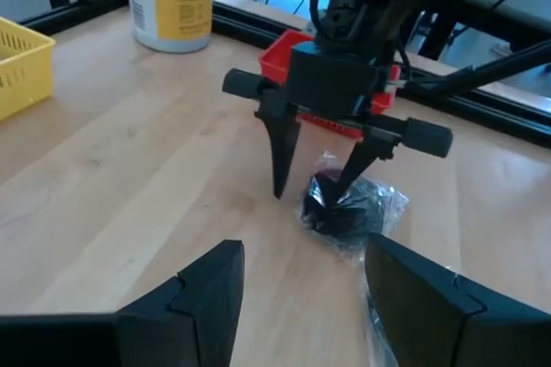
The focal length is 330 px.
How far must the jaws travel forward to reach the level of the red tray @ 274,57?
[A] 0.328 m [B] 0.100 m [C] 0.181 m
[A]
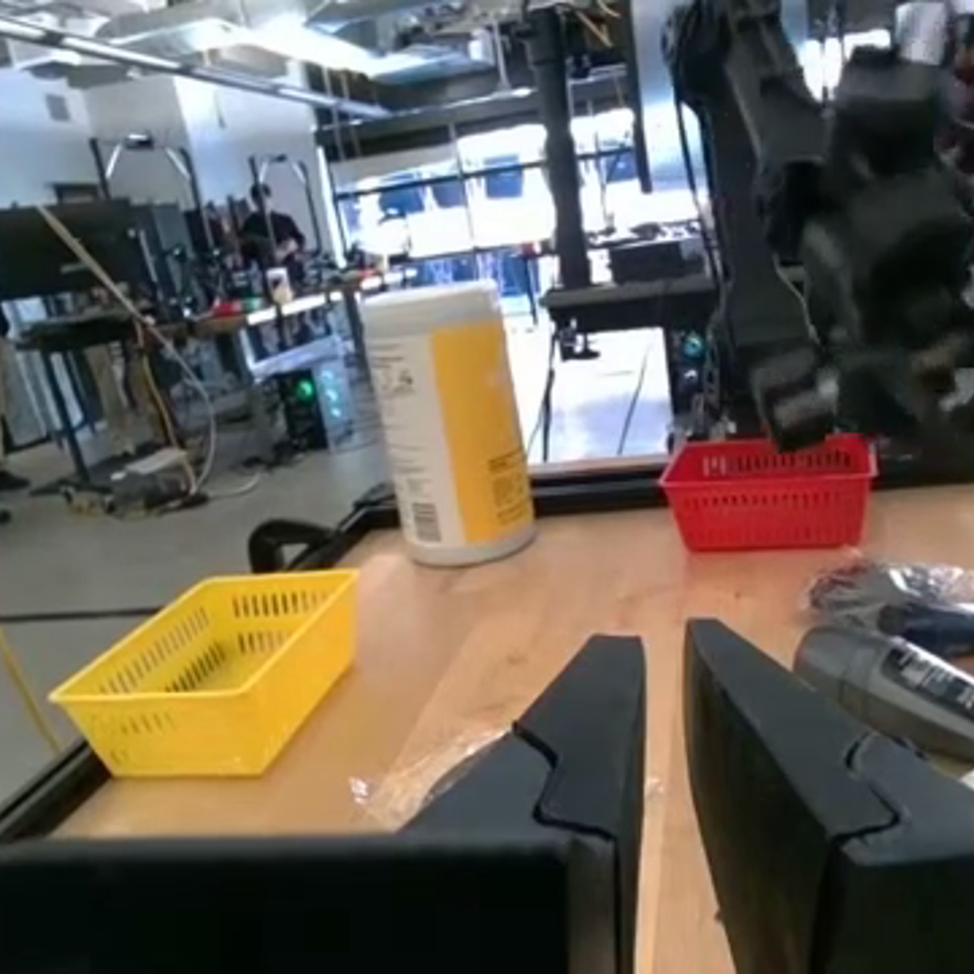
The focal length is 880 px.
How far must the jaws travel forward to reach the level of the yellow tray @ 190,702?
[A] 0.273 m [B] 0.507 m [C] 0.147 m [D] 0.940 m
[A]
